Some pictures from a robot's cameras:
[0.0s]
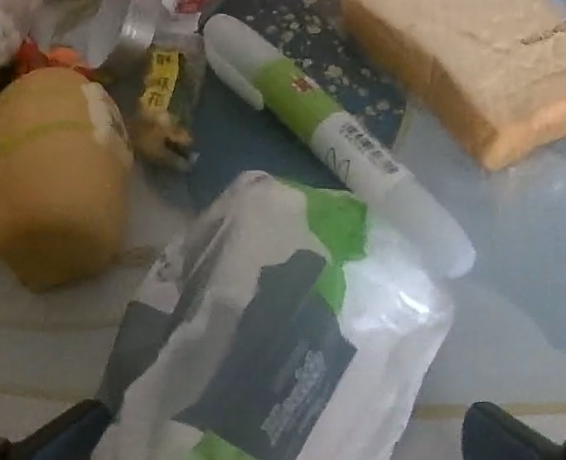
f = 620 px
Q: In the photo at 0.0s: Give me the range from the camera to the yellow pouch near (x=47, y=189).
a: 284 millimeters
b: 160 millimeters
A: b
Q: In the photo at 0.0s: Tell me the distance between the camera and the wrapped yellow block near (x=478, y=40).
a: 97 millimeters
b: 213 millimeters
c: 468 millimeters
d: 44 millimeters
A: b
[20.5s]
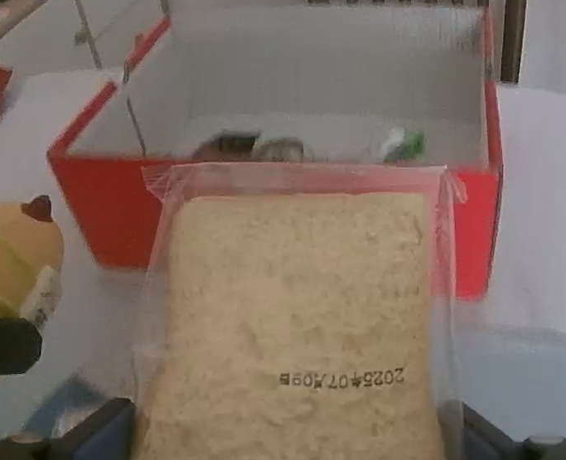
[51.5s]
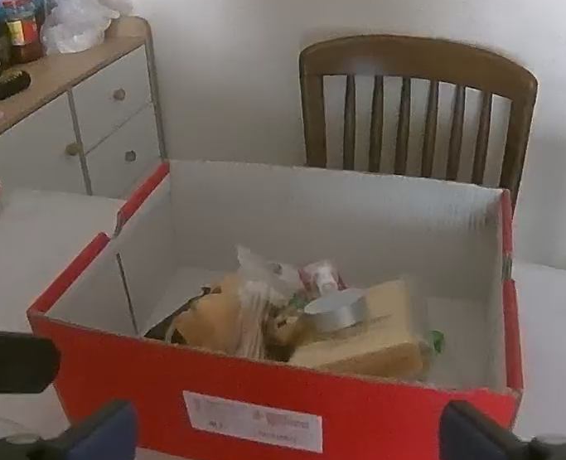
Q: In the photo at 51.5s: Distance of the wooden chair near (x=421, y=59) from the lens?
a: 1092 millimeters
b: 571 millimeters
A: a
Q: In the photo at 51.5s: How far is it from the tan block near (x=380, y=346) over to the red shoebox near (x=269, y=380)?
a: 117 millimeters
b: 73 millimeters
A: b
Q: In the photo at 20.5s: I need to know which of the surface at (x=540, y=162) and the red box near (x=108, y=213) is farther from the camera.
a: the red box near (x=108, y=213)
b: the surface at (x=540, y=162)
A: b
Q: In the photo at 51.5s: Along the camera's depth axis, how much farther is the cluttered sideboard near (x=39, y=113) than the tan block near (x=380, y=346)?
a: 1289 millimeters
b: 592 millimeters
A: b
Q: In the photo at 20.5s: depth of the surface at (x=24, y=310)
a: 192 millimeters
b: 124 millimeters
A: a
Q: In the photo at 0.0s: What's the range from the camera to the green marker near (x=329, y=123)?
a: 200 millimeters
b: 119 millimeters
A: a
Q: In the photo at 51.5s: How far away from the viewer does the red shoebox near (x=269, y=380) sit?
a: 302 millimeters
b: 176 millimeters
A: a
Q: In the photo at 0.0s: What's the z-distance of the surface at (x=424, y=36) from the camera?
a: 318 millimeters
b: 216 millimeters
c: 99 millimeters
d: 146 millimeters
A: b
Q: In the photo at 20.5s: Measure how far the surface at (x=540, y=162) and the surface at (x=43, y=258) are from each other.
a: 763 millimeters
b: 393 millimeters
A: b
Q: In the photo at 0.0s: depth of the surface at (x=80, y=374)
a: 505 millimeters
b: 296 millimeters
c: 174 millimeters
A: c
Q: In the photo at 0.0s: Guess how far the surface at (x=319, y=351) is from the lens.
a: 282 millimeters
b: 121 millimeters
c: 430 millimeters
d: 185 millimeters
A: b
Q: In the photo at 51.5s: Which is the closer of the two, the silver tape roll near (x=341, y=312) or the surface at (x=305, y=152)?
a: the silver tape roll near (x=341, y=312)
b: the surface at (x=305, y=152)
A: a
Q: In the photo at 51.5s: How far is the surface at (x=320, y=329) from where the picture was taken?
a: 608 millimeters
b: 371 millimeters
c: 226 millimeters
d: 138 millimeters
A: b
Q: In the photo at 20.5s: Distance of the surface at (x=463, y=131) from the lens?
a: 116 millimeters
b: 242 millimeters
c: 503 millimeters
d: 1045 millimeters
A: c
